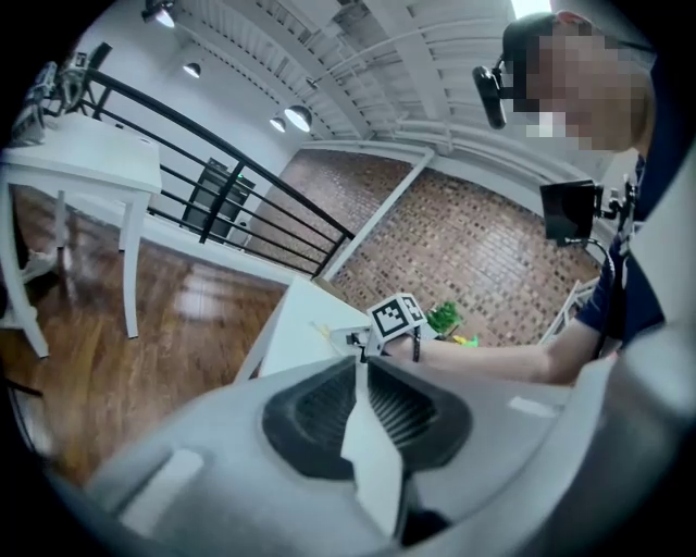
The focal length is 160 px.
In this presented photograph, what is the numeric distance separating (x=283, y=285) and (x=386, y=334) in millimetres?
1862

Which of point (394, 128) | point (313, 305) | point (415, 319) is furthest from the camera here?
point (394, 128)

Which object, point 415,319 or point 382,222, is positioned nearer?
point 415,319

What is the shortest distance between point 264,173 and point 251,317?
1181mm

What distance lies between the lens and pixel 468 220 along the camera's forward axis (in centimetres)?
144.4

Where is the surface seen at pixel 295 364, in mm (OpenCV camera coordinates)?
(-98, 150, 243)

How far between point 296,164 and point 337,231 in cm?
382.5

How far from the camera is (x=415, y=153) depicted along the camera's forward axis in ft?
6.559

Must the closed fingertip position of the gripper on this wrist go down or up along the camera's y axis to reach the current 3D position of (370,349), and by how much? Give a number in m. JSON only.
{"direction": "down", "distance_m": 0.084}

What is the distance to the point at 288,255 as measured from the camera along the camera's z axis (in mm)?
3092

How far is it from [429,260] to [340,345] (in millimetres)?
1507

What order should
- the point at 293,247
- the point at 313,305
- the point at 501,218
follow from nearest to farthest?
the point at 313,305
the point at 501,218
the point at 293,247

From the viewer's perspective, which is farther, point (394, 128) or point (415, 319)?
point (394, 128)

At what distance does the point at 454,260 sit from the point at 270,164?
623.2 centimetres

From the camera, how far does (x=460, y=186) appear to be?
1.557m

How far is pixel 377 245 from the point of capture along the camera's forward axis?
198.3 cm

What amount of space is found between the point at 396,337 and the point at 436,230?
1678 millimetres

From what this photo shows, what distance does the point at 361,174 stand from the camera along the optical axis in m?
2.542

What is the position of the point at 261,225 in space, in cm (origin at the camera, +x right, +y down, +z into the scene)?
(-281.7, -148.7, 450.0)

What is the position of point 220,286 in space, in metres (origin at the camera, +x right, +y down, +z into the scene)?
(-1.123, 0.101, 1.152)

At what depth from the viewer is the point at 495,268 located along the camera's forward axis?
3.970 feet

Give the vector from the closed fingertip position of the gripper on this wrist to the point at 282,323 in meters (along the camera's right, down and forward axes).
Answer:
(-0.151, 0.044, 0.194)

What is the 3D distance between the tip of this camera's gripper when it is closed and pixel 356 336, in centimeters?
21.6

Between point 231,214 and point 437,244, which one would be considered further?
point 231,214

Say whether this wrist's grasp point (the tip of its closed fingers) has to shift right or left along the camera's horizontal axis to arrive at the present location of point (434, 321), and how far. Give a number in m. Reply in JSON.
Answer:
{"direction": "right", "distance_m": 0.452}

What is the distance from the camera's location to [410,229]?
5.883 ft

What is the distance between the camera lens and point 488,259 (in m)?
1.257
